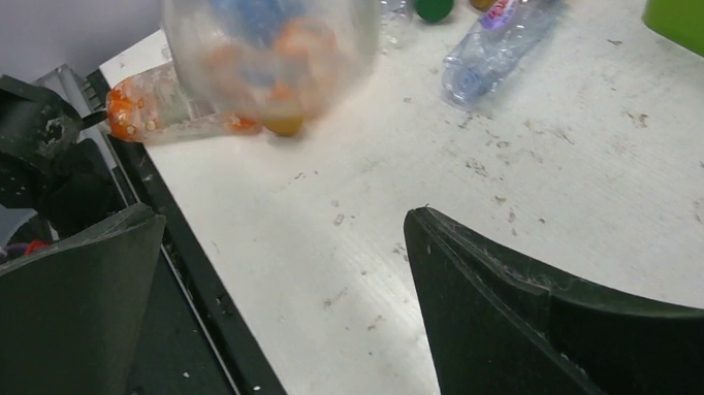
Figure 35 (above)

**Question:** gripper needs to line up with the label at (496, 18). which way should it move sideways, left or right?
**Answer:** Right.

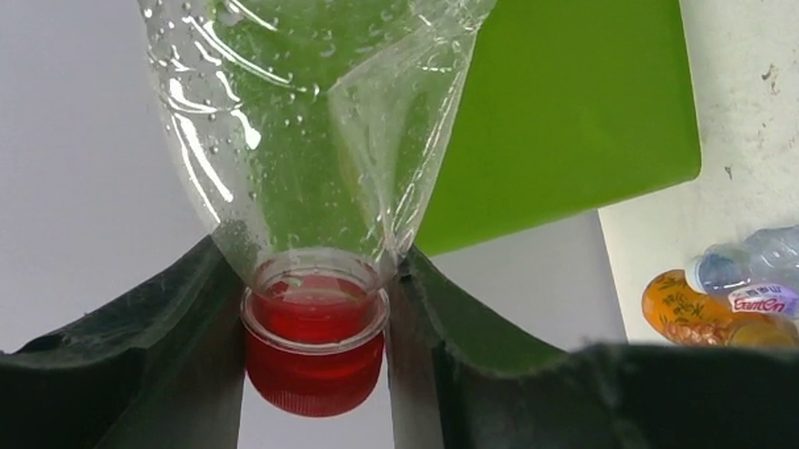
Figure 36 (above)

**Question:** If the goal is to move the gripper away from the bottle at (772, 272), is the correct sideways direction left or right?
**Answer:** Left.

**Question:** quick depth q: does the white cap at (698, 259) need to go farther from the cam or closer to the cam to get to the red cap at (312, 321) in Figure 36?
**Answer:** Closer.

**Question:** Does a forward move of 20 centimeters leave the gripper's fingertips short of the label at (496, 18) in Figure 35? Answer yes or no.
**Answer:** Yes.

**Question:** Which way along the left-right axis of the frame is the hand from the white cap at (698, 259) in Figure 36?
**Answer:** Left.

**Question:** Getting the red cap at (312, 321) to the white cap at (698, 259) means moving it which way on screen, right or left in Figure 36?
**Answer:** Right.

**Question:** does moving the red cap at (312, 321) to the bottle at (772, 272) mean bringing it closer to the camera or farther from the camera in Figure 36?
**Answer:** Farther.

